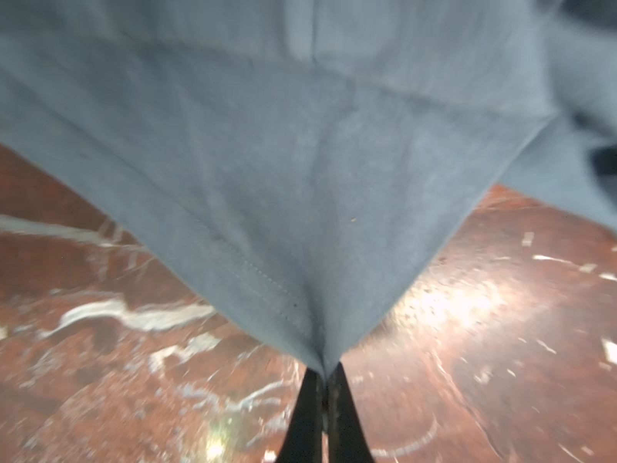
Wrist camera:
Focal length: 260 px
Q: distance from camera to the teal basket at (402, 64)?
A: No teal basket in view, so I can't say.
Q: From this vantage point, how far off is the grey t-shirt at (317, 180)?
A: As far as I can tell, the grey t-shirt at (317, 180) is 10.2 centimeters from the camera.
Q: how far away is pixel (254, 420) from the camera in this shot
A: Pixel (254, 420) lies at roughly 13.1 centimeters from the camera.
